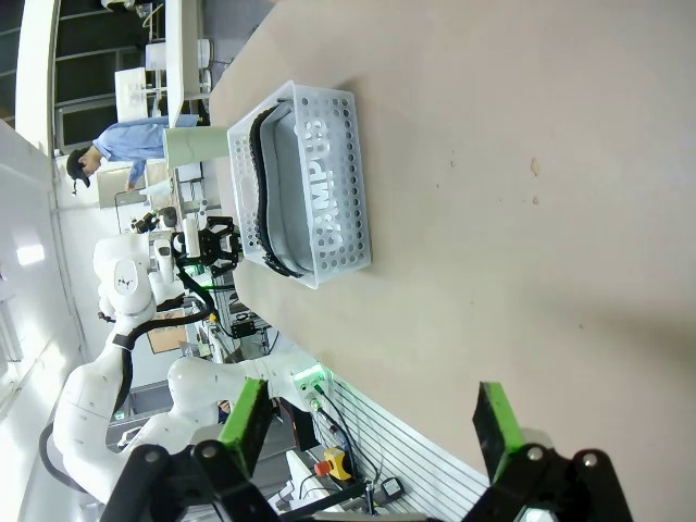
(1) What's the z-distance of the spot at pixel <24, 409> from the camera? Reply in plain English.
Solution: Along the camera's viewing axis, the spot at pixel <24, 409> is 218 cm out.
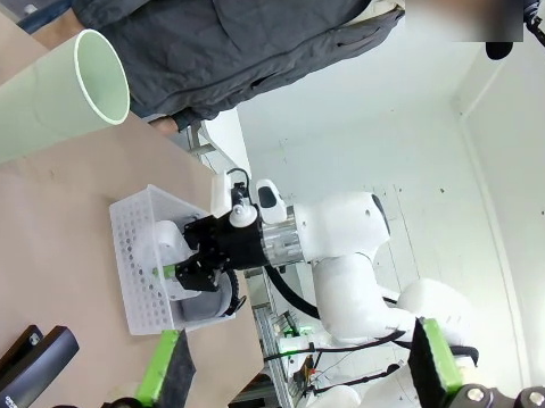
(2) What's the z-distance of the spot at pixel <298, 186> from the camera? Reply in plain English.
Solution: Along the camera's viewing axis, the spot at pixel <298, 186> is 384 cm out.
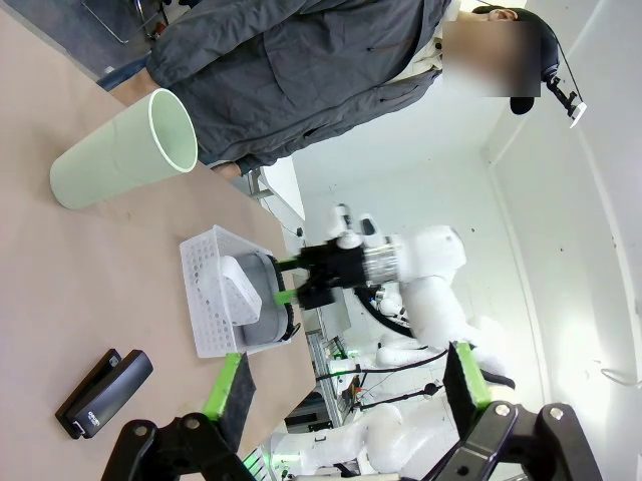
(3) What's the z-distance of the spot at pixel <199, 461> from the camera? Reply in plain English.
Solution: Along the camera's viewing axis, the spot at pixel <199, 461> is 8 cm out.
